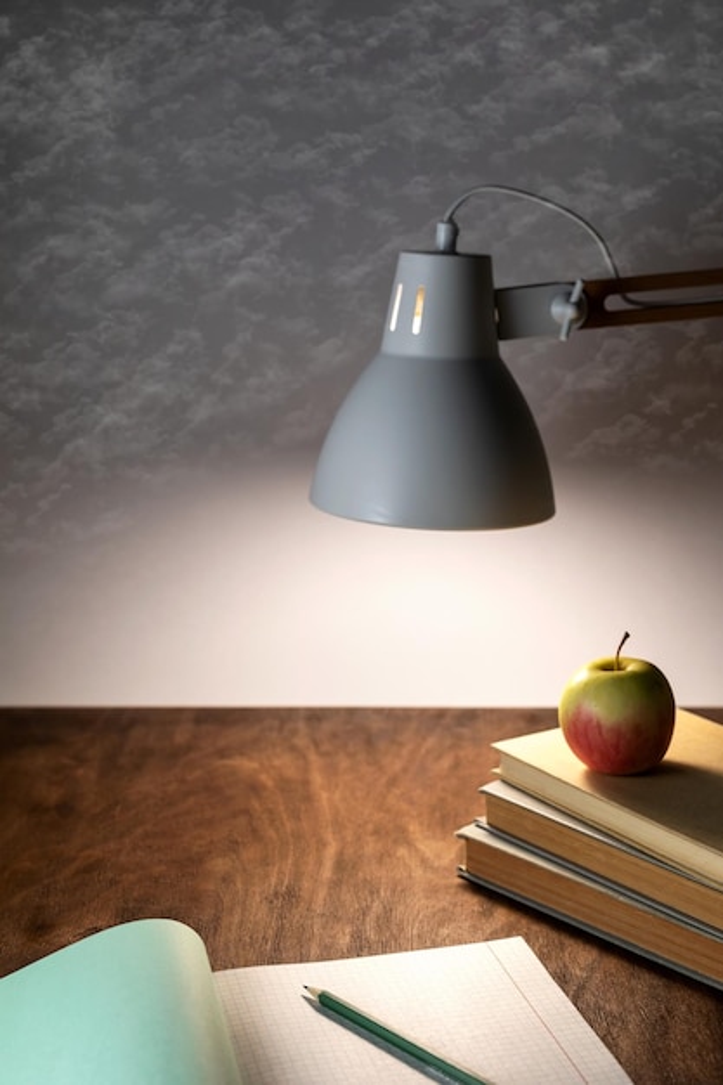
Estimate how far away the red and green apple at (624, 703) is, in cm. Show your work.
Endpoints: (578, 671), (658, 765)
True span ≈ 10.7 cm
Apparent span = sqrt((658 - 578)^2 + (765 - 671)^2) = 123 px
Focal length ≈ 1400 px
Depth = focal length * true span / apparent span = 1400 * 10.7 / 123 = 121.8 cm
